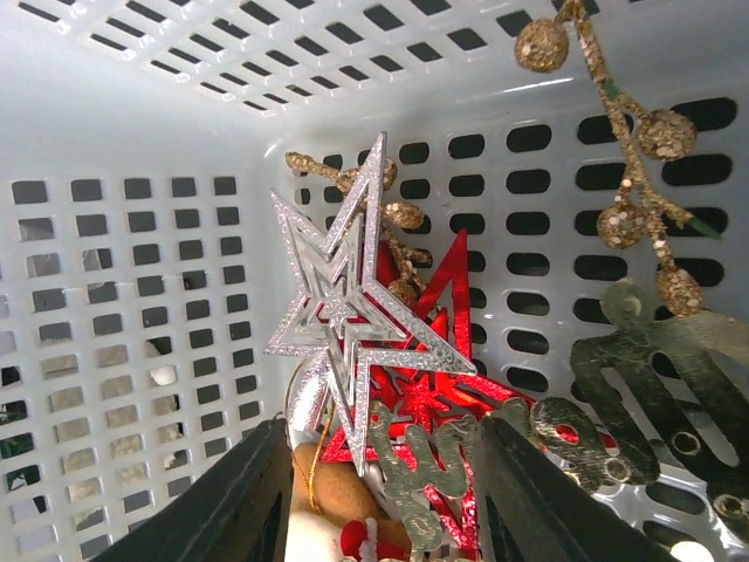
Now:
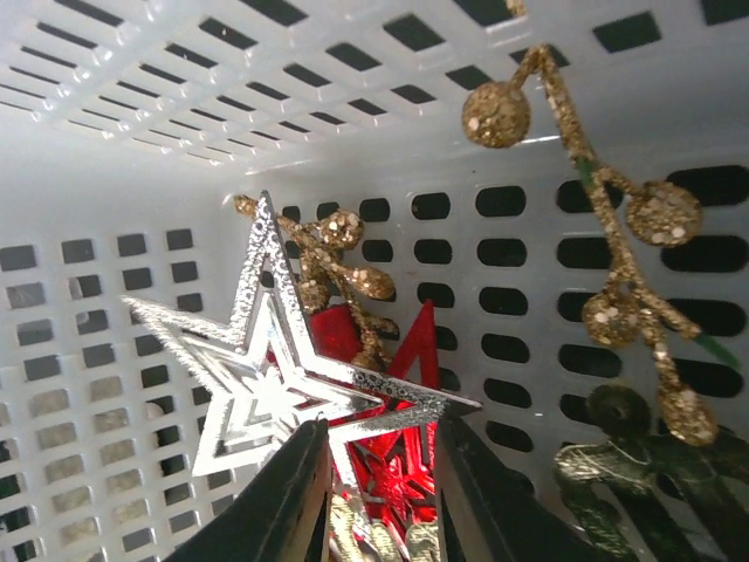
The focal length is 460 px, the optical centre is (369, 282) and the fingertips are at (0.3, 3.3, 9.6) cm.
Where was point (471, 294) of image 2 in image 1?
[499, 220]
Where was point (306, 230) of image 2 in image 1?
[347, 176]
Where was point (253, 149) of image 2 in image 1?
[307, 98]
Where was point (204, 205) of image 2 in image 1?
[249, 155]
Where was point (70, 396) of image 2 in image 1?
[124, 320]
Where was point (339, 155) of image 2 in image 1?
[386, 103]
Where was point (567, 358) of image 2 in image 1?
[581, 268]
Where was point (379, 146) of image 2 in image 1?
[425, 93]
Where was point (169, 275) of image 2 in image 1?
[214, 218]
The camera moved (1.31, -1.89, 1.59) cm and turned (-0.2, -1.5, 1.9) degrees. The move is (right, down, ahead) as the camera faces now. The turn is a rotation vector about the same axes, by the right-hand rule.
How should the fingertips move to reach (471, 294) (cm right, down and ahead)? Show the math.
Match in image 1: (499, 220)
Lens distortion: small
Without the rotation = (499, 220) rotated by (0.2, 1.5, -1.9) degrees = (510, 213)
Parallax in y = 213 - 294 = -81 px
Pixels from centre = 213 - 282 = -69 px
Depth = (focal length × move down - pixels from centre × move ahead) / parallax = (460 × (-1.89) - (-69) × 1.59) / (-81) = (-869.4 - (-109.71)) / (-81) = -759.69 / (-81) = 9.4 cm
Right of the camera = (x - centre x) × depth / focal length = (471 - 369) × 9.4 / 460 = 2.1 cm
Down from the camera = (y - centre y) × depth / focal length = (294 - 282) × 9.4 / 460 = 0.2 cm
Offset = (right, down, depth) - fingertips = (2.1, 0.2, 9.4) - (0.3, 3.3, 9.6) = (1.8, -3.1, -0.2) cm
Between the fingers? no
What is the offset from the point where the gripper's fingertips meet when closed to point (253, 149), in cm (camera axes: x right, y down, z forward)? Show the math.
Match in image 1: (307, 98)
Lens distortion: small
Without the rotation = (307, 98) rotated by (0.2, 1.5, -1.9) degrees = (313, 99)
Parallax in x = 313 - 253 = 60 px
Pixels from centre = 313 - 369 = -56 px
Depth = (focal length × move right - pixels from centre × move ahead) / parallax = (460 × 1.31 - (-56) × 1.59) / 60 = (602.6 - (-89.04)) / 60 = 691.64 / 60 = 11.5 cm
Right of the camera = (x - centre x) × depth / focal length = (253 - 369) × 11.5 / 460 = -2.9 cm
Down from the camera = (y - centre y) × depth / focal length = (149 - 282) × 11.5 / 460 = -3.3 cm
Offset = (right, down, depth) - fingertips = (-2.9, -3.3, 11.5) - (0.3, 3.3, 9.6) = (-3.2, -6.6, 1.9) cm
Between the fingers? no
